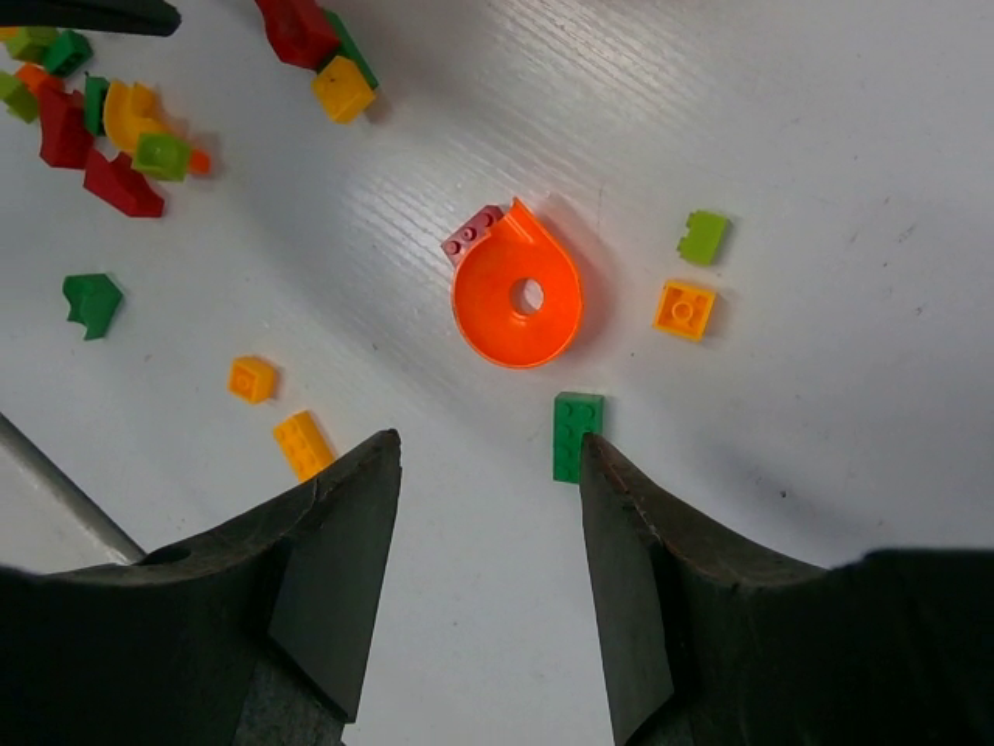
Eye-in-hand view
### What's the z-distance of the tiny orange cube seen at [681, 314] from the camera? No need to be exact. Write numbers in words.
eight inches

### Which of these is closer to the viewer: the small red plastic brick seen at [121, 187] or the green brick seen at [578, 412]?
the green brick

